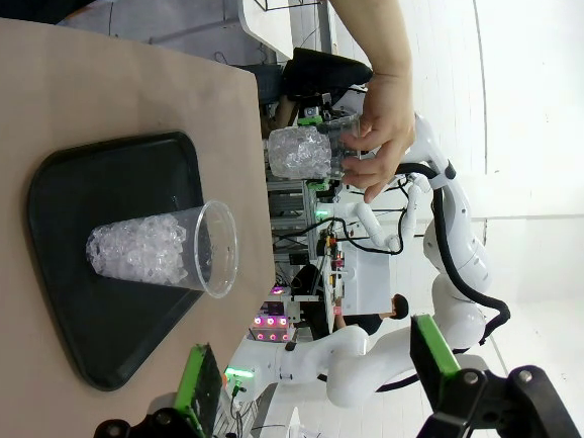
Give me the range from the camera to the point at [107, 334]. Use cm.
Estimated at 37.3 centimeters.
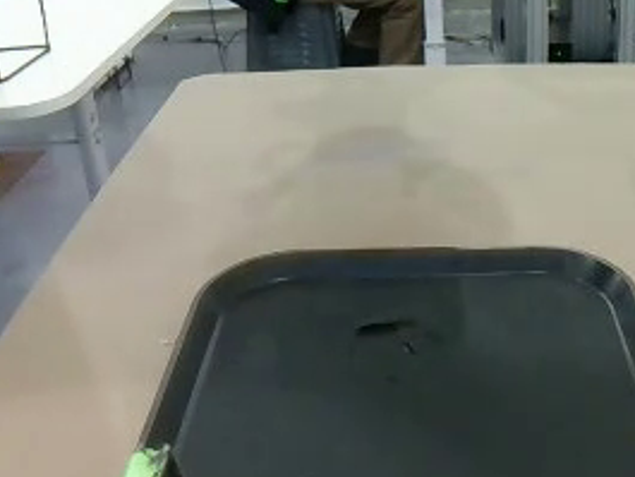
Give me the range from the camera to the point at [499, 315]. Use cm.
Estimated at 50.2 centimeters.
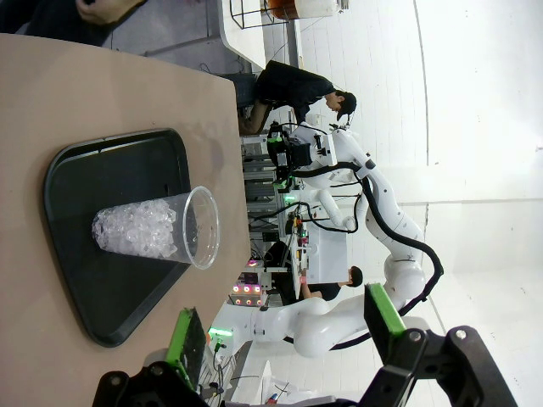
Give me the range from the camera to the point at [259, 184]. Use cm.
Estimated at 290.6 centimeters.
